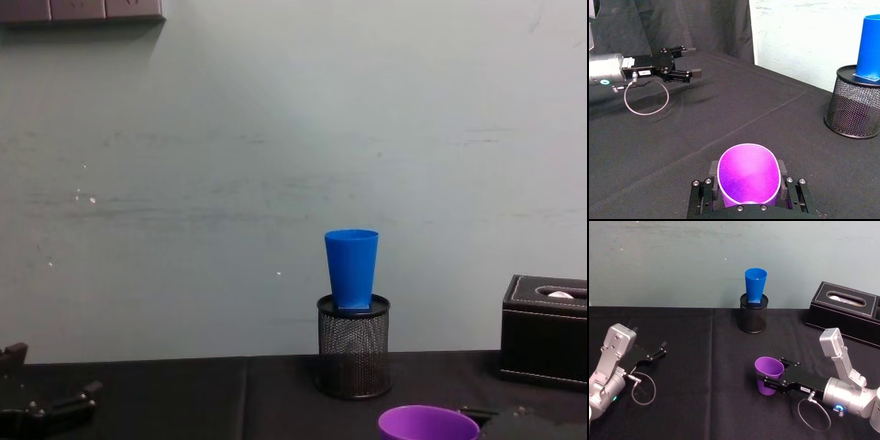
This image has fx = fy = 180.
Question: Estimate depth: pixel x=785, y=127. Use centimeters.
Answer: around 33.8 cm

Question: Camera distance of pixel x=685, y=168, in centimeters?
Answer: around 27.7 cm

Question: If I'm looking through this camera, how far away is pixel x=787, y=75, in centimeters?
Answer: around 90.2 cm

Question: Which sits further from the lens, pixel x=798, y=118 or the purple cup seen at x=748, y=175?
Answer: pixel x=798, y=118

